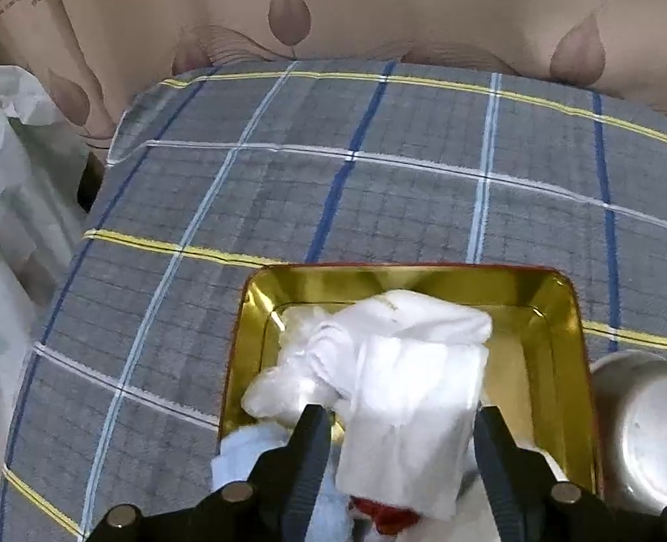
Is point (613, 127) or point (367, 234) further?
point (613, 127)

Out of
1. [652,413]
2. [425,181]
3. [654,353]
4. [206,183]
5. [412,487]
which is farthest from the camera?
[206,183]

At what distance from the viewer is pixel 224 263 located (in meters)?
0.281

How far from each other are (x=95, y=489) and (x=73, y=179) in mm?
675

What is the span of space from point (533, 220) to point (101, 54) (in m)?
0.457

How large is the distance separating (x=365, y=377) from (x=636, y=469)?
148 millimetres

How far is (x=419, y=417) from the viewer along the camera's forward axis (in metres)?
0.126

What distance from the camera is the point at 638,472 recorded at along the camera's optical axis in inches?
5.38

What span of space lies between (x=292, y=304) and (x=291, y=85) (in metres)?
0.255

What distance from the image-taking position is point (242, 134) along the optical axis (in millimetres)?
348

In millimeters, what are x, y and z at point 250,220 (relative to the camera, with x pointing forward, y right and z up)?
(296, -63, 38)

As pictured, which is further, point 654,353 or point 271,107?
point 271,107

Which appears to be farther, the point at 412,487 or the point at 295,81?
the point at 295,81

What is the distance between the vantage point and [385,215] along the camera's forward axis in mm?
280

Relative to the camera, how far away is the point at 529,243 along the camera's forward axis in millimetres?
253

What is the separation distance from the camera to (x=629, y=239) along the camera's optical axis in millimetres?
243

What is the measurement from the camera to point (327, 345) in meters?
0.173

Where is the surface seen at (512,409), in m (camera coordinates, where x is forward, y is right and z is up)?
(0.199, 0.099, -0.078)

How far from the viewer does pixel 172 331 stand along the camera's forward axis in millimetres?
260

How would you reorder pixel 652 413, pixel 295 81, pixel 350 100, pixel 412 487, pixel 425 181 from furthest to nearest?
pixel 295 81, pixel 350 100, pixel 425 181, pixel 652 413, pixel 412 487

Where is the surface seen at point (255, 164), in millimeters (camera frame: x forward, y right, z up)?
(325, -66, 89)

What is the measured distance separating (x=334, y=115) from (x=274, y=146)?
0.061 metres

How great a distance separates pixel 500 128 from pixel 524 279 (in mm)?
176
